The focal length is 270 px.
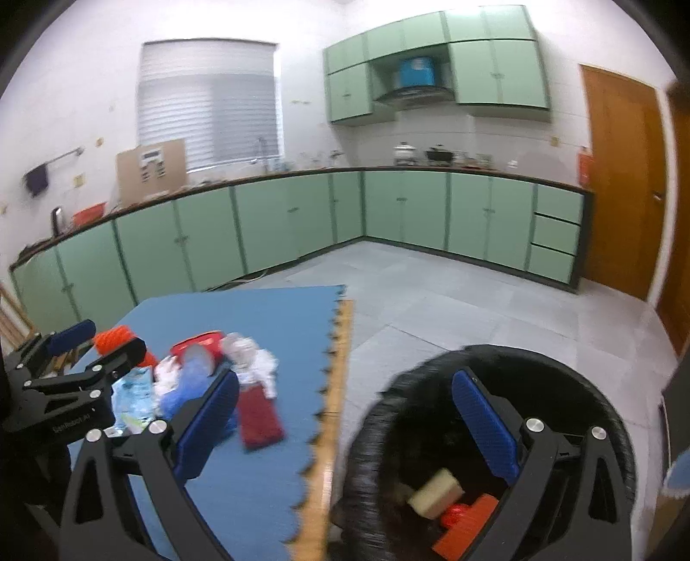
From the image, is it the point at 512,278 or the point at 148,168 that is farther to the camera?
the point at 512,278

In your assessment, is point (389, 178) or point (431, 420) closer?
point (431, 420)

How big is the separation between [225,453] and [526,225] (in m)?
2.123

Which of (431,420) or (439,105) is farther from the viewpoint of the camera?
(439,105)

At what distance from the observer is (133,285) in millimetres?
1316

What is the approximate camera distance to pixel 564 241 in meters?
1.398

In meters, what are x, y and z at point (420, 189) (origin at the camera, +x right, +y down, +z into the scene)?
(0.657, -0.919, 2.137)

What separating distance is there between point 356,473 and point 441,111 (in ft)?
9.721

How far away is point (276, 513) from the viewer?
6.55 inches

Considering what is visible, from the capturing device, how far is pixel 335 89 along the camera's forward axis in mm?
2375

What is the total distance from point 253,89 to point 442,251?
2416 mm

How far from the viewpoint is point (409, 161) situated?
7.658ft

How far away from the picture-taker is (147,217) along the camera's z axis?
1276 mm

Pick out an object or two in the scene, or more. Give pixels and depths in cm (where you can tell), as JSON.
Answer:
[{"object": "black-lined bin", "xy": [380, 432], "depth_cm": 21.9}, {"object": "beige block", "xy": [436, 492]}]

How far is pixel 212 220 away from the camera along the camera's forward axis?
162.4 cm

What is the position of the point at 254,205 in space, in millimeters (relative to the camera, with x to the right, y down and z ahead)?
(-681, -662, 1820)

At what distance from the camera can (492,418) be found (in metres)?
0.076

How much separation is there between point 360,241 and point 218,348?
2.564 m
